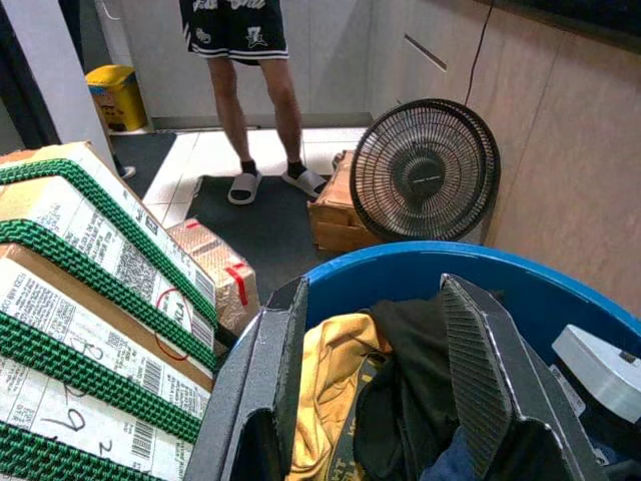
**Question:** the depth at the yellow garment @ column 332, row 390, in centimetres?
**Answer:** 29.7 centimetres.

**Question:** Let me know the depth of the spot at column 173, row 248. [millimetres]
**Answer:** 329 millimetres.

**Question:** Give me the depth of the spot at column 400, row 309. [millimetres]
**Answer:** 309 millimetres.

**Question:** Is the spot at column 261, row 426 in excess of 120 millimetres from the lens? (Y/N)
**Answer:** N.

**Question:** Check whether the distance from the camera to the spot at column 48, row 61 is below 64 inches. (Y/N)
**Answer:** Y.

